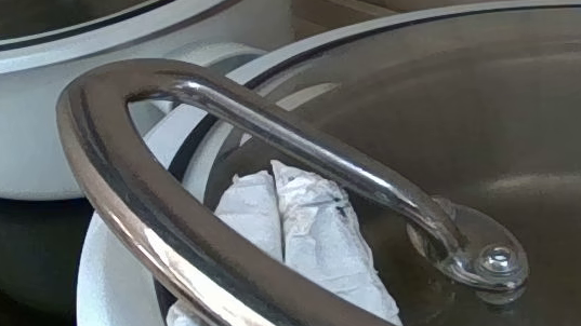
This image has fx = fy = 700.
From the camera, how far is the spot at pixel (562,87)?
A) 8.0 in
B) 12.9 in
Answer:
B
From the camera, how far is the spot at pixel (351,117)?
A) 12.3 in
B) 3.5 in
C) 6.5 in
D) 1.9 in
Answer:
A
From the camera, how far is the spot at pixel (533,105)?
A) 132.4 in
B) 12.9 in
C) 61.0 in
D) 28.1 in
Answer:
B
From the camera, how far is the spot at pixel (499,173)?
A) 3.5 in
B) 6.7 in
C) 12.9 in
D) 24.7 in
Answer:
C
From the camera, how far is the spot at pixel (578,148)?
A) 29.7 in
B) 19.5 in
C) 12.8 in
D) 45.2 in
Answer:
C
